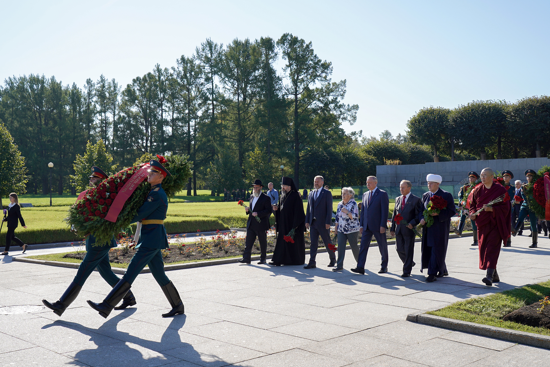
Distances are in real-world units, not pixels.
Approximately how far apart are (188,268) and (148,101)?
58.8 meters

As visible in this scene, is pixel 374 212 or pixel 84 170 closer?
pixel 374 212

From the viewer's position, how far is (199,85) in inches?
2400

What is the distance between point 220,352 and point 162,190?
2.28 metres

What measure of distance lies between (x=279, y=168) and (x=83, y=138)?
3302cm

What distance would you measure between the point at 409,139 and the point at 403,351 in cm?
6100

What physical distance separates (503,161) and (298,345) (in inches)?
1833

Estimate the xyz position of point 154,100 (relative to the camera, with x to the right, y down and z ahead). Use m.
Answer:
(-15.86, -10.99, 65.41)

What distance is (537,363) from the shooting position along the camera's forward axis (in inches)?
171

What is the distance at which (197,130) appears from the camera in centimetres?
6287

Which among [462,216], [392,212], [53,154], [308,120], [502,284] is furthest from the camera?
[53,154]

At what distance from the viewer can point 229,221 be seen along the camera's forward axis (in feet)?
71.0

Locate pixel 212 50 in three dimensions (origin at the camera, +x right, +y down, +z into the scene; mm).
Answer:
(-7593, -16060, 60057)

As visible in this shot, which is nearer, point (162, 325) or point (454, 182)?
point (162, 325)

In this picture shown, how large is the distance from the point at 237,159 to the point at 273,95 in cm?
946

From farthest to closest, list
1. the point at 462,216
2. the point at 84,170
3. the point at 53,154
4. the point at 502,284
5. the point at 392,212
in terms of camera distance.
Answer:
the point at 53,154 → the point at 84,170 → the point at 392,212 → the point at 462,216 → the point at 502,284

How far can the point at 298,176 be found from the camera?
196ft

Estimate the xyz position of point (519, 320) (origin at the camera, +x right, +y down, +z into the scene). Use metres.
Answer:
(2.71, 1.52, 5.53)

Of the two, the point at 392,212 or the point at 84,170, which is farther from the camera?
the point at 84,170

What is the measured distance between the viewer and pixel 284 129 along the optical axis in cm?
5551

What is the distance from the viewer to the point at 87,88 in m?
72.6

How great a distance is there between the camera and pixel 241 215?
73.4ft

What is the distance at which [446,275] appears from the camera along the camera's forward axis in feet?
30.0
